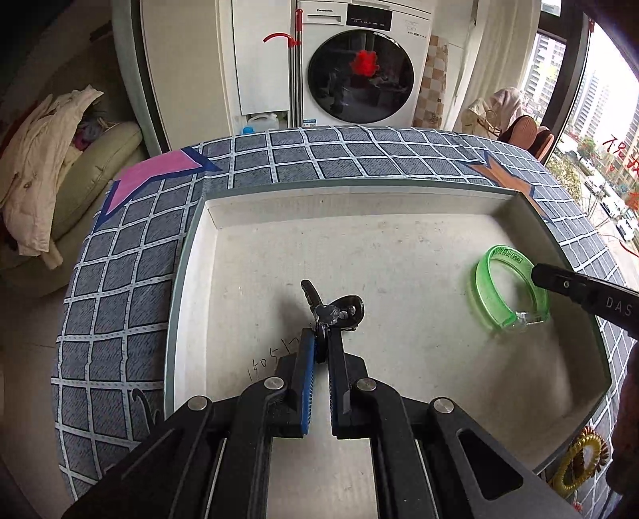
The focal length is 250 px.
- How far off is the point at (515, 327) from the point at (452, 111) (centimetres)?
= 148
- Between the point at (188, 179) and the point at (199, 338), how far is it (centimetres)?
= 19
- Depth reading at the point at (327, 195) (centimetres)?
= 17
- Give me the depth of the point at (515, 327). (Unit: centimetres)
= 14
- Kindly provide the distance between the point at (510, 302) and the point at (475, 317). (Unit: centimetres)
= 4
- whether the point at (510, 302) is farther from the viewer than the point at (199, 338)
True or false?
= true
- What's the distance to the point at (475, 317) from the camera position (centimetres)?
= 14
